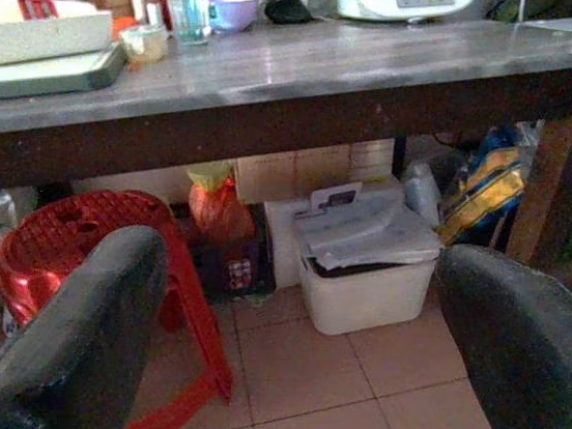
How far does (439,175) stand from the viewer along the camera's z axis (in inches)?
48.24

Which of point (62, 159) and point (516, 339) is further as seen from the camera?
point (62, 159)

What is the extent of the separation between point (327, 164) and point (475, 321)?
1.02 m

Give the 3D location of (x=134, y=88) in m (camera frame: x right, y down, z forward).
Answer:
(-0.180, -0.149, 0.499)

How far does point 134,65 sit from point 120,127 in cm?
20.5

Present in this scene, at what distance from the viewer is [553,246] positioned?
0.76 metres

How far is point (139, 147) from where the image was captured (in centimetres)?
48.6

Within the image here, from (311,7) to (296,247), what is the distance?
1.931 feet

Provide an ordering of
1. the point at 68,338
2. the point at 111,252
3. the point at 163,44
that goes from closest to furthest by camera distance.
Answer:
the point at 68,338, the point at 111,252, the point at 163,44

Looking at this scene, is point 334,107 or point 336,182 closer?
point 334,107

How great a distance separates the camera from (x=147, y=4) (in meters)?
0.90

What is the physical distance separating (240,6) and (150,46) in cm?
30.4

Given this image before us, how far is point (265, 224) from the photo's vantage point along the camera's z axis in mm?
1176

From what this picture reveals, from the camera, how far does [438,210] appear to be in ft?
3.70

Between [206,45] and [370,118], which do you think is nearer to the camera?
[370,118]

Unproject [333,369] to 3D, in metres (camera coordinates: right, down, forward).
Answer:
(0.113, 0.371, 1.002)

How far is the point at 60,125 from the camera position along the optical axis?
450mm

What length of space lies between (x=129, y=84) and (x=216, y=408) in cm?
72.5

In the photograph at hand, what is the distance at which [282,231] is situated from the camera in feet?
3.73

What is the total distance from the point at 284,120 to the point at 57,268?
0.41m

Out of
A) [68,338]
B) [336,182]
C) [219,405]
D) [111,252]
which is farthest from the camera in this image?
[336,182]

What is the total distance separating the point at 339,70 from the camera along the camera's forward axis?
1.691 feet

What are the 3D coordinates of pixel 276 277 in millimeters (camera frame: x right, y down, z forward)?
(-29, 184, 1236)
